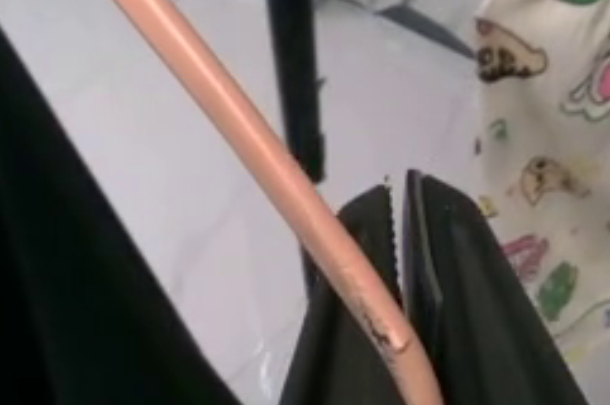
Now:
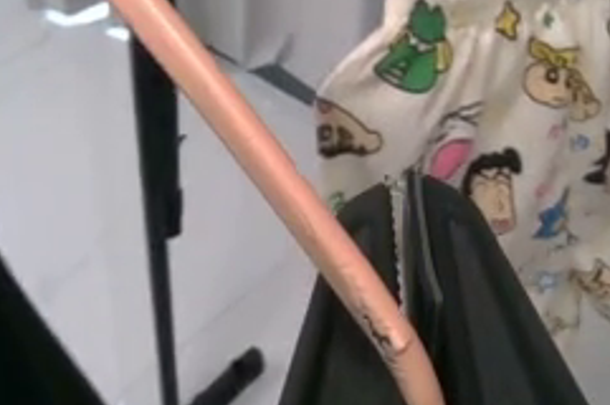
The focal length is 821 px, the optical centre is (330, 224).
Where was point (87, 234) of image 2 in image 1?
[228, 188]
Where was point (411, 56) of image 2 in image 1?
out of view
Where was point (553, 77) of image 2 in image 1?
out of view
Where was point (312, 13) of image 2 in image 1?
out of view
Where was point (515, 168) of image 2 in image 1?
out of view
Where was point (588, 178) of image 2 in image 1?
out of view
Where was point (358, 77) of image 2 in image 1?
out of view
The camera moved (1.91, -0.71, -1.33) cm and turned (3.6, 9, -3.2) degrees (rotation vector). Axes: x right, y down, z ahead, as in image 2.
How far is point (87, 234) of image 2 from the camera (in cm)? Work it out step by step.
Match in image 1: (228, 188)
Lens distortion: small
Corrected for the turn = (228, 188) rotated by (-3.6, -9, 3.2) degrees = (94, 230)
Parallax in x = 94 - 87 = 7 px, too small to triangulate
Depth by eye ~ 151.0 cm
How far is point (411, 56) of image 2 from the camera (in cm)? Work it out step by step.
Match in image 1: out of view, so can't triangulate
Depth by eye ~ 42.5 cm
